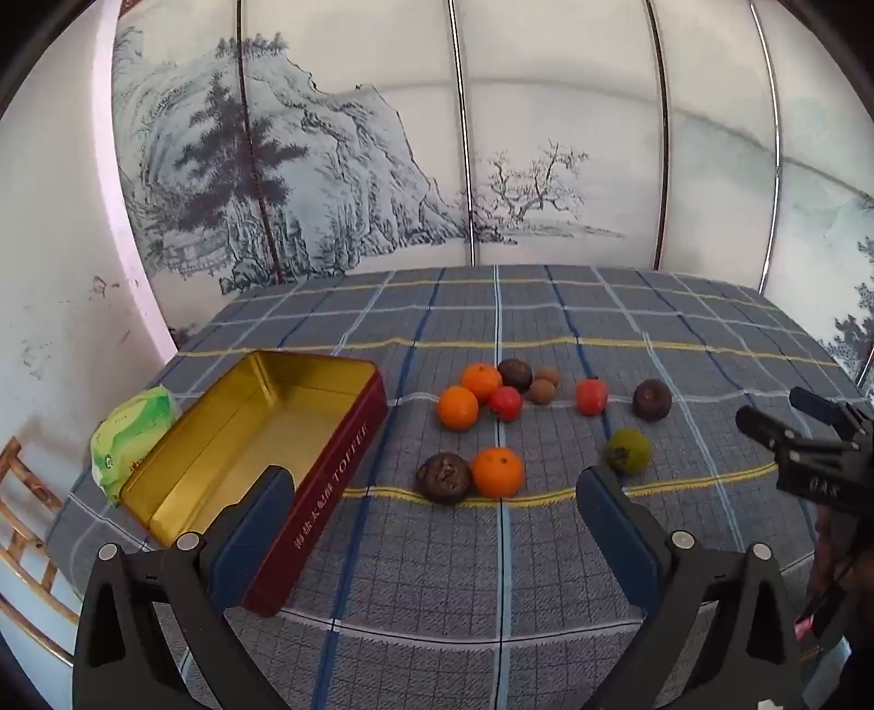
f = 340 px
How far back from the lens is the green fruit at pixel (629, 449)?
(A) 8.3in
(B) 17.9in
A
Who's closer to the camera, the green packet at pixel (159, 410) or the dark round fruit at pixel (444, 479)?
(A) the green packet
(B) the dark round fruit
B
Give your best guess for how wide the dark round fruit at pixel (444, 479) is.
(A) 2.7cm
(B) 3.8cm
B
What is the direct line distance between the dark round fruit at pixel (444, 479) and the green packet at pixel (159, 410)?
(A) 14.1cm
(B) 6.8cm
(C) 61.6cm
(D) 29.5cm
D
